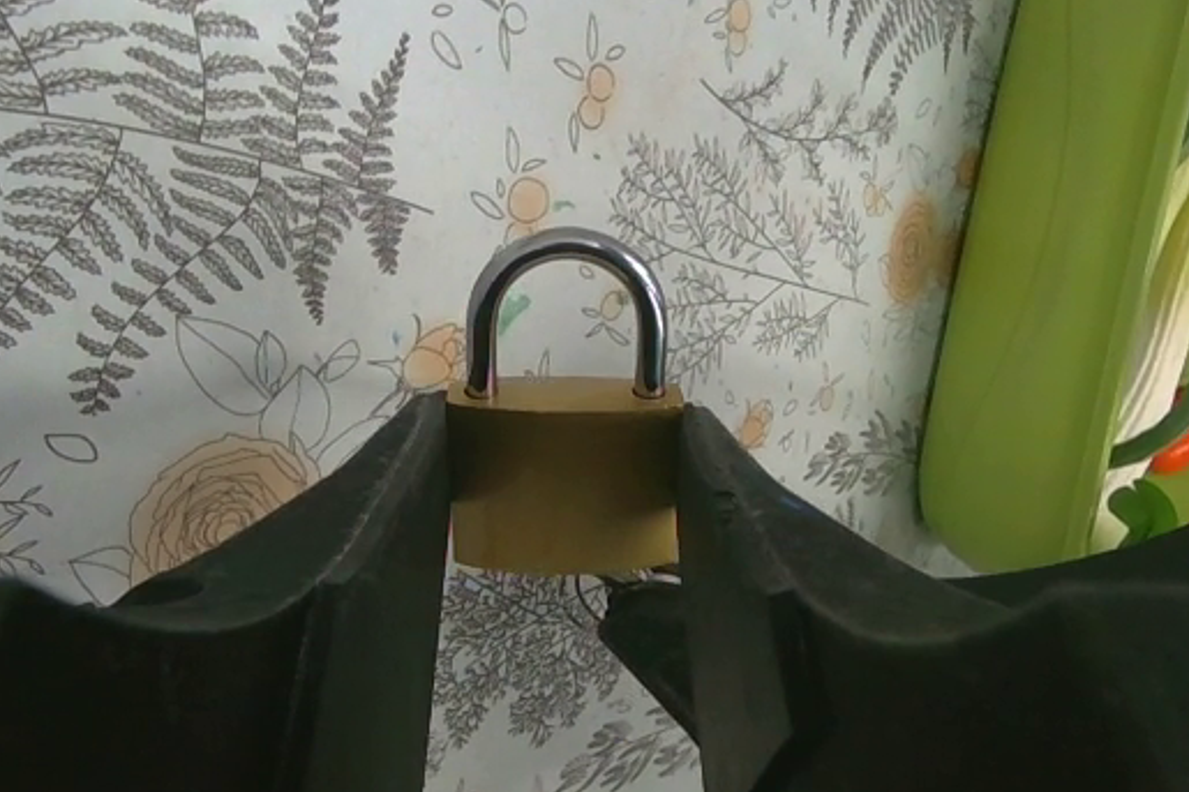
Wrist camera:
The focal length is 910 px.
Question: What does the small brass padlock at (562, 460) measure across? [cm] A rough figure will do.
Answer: 4 cm.

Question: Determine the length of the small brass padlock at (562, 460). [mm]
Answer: 53 mm.

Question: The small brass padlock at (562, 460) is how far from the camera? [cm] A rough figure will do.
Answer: 13 cm.

